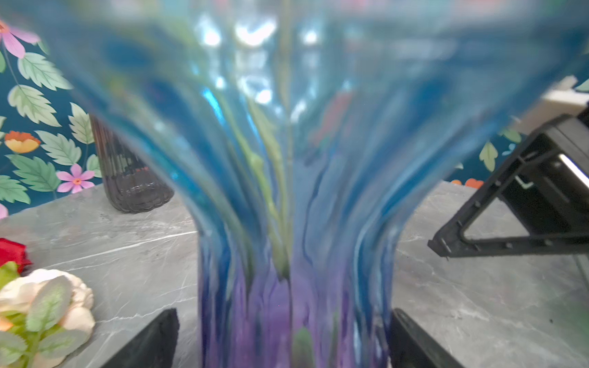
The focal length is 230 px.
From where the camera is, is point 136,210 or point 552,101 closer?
point 552,101

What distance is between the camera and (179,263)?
0.889ft

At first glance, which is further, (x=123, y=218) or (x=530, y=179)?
(x=123, y=218)

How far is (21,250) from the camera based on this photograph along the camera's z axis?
23.8 cm

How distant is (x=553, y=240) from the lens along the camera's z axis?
12.9 centimetres

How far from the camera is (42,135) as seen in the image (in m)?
0.386

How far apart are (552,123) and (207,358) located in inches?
7.77

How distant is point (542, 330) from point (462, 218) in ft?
0.566

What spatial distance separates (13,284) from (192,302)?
14.0 centimetres

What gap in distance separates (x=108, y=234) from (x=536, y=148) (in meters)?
0.448

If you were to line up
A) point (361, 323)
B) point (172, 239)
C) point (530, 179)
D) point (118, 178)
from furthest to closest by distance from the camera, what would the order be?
1. point (118, 178)
2. point (172, 239)
3. point (530, 179)
4. point (361, 323)

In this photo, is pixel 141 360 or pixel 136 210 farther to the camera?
pixel 136 210

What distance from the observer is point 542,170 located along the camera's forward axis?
0.442 feet

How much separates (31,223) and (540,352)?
631 mm

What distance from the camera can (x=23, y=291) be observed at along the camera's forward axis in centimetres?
16.4

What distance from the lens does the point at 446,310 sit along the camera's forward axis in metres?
0.228

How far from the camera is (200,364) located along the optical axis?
78 millimetres

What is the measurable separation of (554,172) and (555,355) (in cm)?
17.2

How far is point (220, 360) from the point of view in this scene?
6.5 centimetres

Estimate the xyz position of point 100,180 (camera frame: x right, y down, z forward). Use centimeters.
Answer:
(-41.5, -0.7, 47.0)

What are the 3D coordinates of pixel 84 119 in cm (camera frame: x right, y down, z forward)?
(-40.9, -11.6, 43.0)

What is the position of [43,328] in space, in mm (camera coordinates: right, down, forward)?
(-190, 102, 160)

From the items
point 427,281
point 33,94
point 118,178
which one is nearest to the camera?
point 427,281
